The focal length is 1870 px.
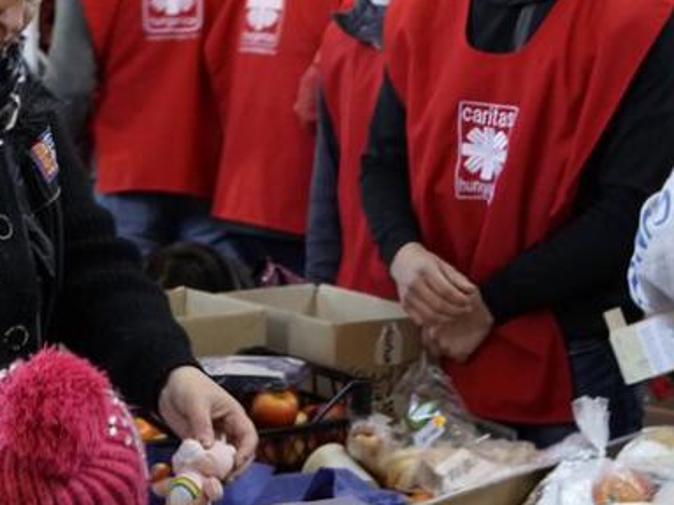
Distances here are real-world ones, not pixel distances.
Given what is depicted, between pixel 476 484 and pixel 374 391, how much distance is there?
56cm

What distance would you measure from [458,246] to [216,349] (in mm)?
406

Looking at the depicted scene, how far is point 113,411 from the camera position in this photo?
5.09ft

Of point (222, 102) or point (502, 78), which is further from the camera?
point (222, 102)

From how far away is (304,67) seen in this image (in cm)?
448

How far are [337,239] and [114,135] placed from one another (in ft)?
4.78

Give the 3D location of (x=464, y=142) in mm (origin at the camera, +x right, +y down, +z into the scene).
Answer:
(192, -166, 2837)

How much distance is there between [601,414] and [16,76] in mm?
904

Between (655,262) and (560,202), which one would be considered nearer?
(655,262)

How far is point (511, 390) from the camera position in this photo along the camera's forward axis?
2.84 meters

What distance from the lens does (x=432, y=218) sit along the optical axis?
9.58 feet

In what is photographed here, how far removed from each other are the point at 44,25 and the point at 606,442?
3652 millimetres

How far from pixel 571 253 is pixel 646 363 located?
1.11 ft

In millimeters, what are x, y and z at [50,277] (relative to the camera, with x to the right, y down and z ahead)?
(-314, 28, 2040)

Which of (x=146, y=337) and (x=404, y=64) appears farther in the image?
(x=404, y=64)

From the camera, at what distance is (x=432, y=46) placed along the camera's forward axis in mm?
2915

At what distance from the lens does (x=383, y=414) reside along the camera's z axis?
2.74 metres

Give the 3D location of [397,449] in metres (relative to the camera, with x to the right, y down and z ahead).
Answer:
(0.08, 0.26, 2.52)

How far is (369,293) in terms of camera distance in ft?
11.1

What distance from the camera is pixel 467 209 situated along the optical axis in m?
2.86

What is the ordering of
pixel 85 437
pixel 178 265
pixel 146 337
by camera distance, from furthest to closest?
pixel 178 265 > pixel 146 337 > pixel 85 437

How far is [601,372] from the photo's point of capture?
2.82m

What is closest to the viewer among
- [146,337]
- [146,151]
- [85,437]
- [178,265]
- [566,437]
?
[85,437]
